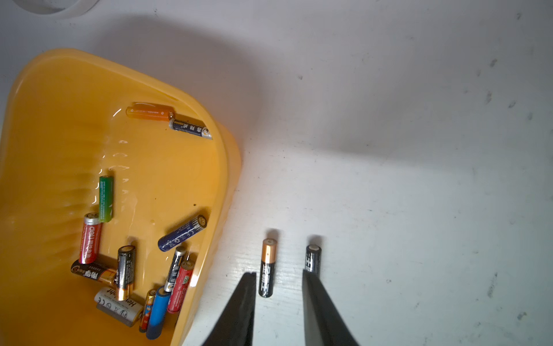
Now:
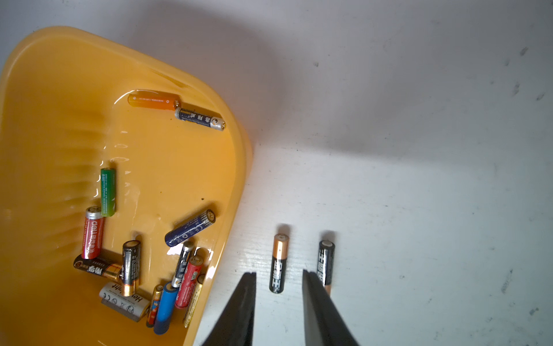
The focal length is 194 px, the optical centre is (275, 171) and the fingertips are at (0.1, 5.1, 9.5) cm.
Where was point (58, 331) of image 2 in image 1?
[53, 334]
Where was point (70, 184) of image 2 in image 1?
[70, 191]
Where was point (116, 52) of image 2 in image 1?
[113, 70]
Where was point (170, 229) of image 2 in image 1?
[163, 234]
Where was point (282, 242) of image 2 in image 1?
[270, 246]
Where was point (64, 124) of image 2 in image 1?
[65, 136]
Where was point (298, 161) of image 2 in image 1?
[285, 168]
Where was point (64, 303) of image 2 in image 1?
[60, 307]
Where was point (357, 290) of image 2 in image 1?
[345, 294]
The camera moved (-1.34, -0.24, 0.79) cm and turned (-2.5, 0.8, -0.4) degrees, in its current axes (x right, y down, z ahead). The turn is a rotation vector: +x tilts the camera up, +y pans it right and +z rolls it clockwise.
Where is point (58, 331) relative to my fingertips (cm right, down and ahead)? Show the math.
Match in image 1: (53, 334)
Lens distortion: small
Without the rotation = (53, 334) rotated by (2.5, -0.8, 0.4) degrees = (53, 321)
Parallax in y = 321 − 331 = -10 px
Pixels from centre = 321 − 171 = 150 px
Depth = (focal length × move down − pixels from centre × move ahead) ÷ parallax = (194 × (-0.24) − 150 × 0.79) ÷ (-10) = (-46.56 − 118.5) ÷ (-10) = -165.06 ÷ (-10) = 16.5 cm
Right of the camera ≈ -18.6 cm
Down from the camera ≈ 12.7 cm
Offset = (right, down, depth) − fingertips = (-18.6, 12.7, 16.5) − (0.1, 5.1, 9.5) = (-18.7, 7.6, 7.0) cm
Would the fingertips close on that exact spot? no
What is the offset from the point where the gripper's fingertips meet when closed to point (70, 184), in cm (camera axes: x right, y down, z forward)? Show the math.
Match in image 1: (70, 191)
Lens distortion: small
Without the rotation = (70, 191) rotated by (2.5, -0.8, 0.4) degrees = (65, 181)
Parallax in x = 65 − 70 = -5 px, too small to triangulate
Depth by eye ≈ 17.2 cm
Right of the camera ≈ -18.2 cm
Down from the camera ≈ 1.0 cm
Offset = (right, down, depth) − fingertips = (-18.2, 1.0, 17.2) − (0.1, 5.1, 9.5) = (-18.3, -4.1, 7.7) cm
Would the fingertips close on that exact spot? no
